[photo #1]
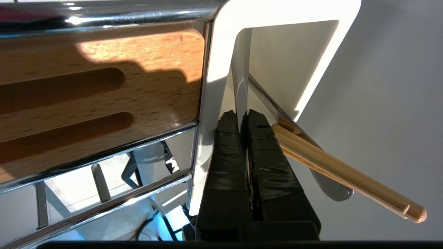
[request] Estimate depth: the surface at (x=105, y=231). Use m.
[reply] 1.18
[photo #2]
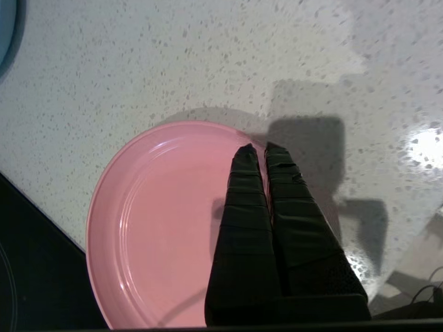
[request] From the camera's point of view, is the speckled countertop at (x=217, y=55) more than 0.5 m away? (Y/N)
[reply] N
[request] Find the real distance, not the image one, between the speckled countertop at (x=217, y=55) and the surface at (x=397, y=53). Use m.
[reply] 0.13
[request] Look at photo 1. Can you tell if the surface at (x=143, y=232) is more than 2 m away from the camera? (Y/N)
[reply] N
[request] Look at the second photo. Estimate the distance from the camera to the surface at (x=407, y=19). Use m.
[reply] 0.19
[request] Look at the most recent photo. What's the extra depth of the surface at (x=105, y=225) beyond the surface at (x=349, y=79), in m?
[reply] 0.04
